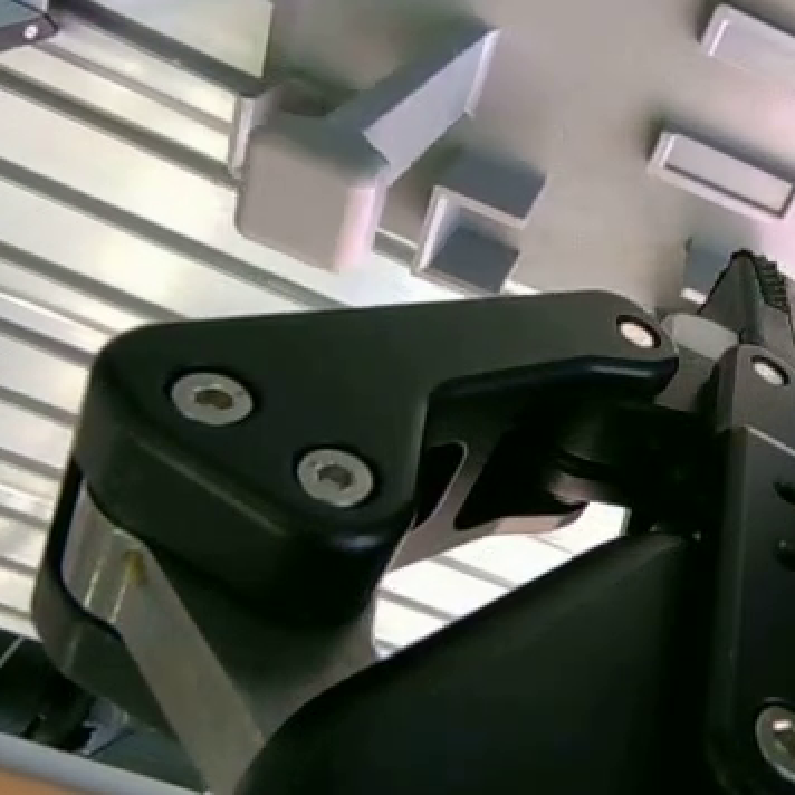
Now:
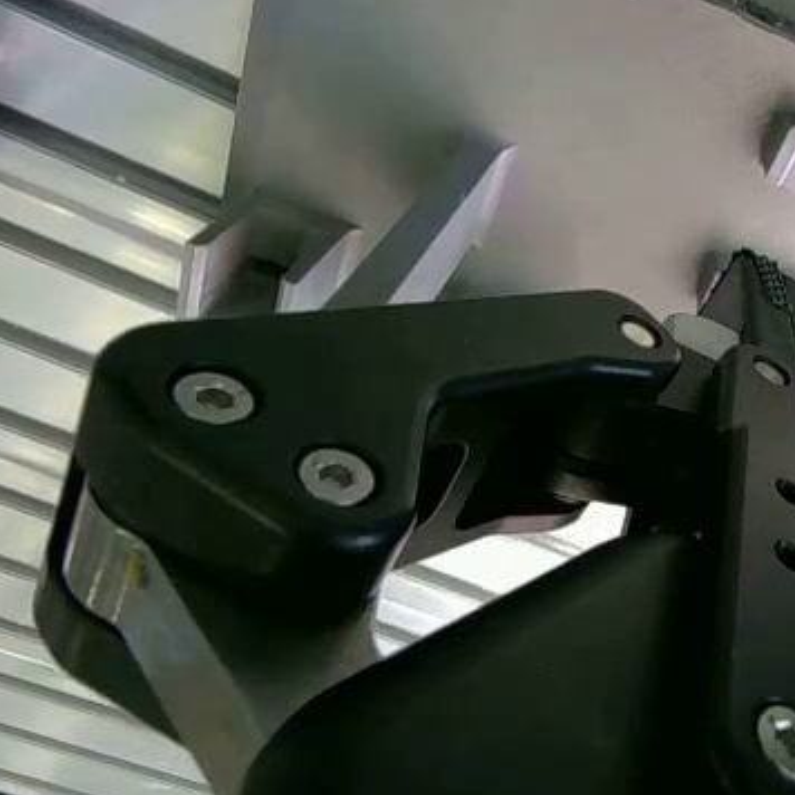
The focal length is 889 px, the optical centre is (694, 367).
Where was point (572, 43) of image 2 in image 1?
out of view
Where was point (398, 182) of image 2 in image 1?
[405, 60]
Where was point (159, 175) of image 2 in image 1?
[209, 59]
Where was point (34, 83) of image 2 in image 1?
out of view
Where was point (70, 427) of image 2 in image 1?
[126, 288]
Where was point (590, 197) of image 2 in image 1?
[560, 72]
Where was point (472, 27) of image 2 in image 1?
out of view
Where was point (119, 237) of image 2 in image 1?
[177, 115]
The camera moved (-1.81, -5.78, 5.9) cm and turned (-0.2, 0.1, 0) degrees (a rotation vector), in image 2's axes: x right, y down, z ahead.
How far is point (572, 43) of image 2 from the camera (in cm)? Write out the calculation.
Same point in image 1: out of view, so can't triangulate
Depth ≈ 23.6 cm
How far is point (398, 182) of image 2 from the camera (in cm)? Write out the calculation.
Same point in image 1: (405, 60)
Lens distortion: small
Without the rotation = (405, 60) rotated by (0.2, -0.1, 0) degrees = (403, 56)
Disparity in y = 56 - 182 = -126 px
Pixels from centre = 56 - 367 = -311 px
Depth = (focal length * move down - pixels from centre * move ahead) / disparity = (889 * (-5.78) - (-311) * 5.9) / (-126) = (-5138.42 - (-1834.9)) / (-126) = -3303.52 / (-126) = 26.2 cm
